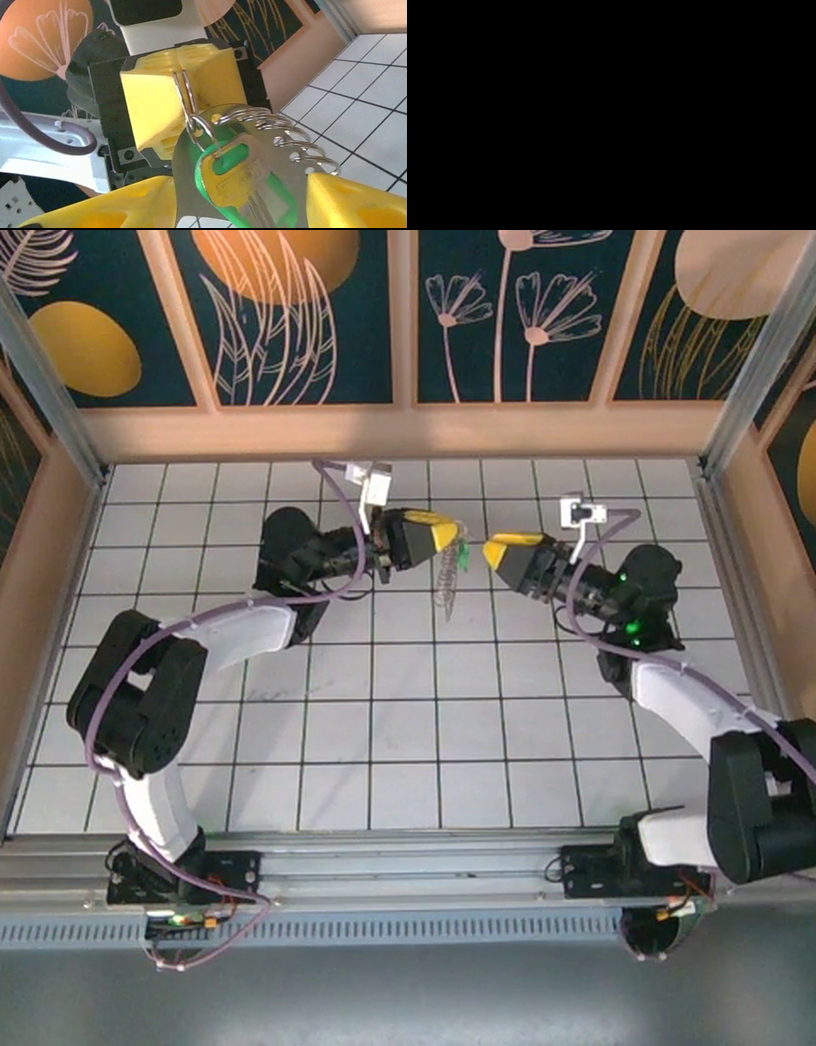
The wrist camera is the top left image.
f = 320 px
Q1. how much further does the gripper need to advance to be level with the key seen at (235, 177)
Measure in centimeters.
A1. Roughly 1.2 cm.

